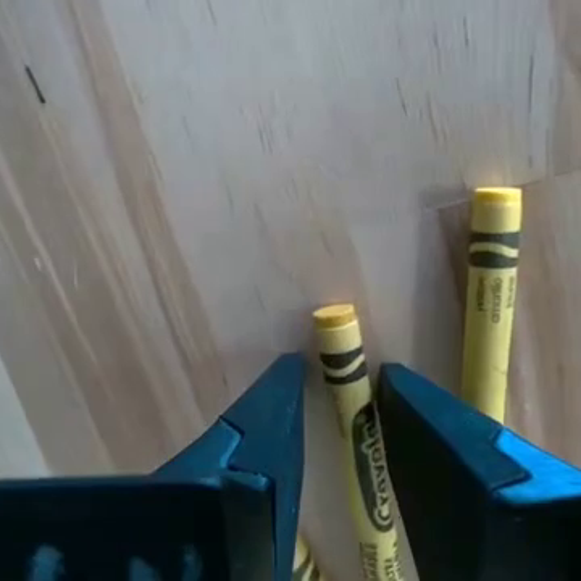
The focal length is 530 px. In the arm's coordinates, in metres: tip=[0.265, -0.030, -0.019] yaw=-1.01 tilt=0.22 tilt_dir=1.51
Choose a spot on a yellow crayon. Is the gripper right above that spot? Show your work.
Yellow crayon: pixel (349, 413)
Where the gripper would land: (355, 380)
Gap right in the picture ≈ 0.000 m
Gap up in the picture ≈ -0.004 m
Picture right, in the arm's axes = (cos(yaw), sin(yaw)) = (cos(-1.01), sin(-1.01)) = (0.532, -0.847)
Picture up, in the arm's axes = (-sin(yaw), cos(yaw)) = (0.847, 0.532)
Move = gap right × picture right + gap up × picture up = 0.000 × (0.532, -0.847) + (-0.004) × (0.847, 0.532) = (-0.003, -0.002) m
New position = tip + move = (0.265, -0.030) + (-0.003, -0.002) = (0.262, -0.032) m
Length of the move = √((-0.003)² + (-0.002)²) = 0.004 m
Lined up (within 0.02 m)? 0.004 < 0.02, so yes
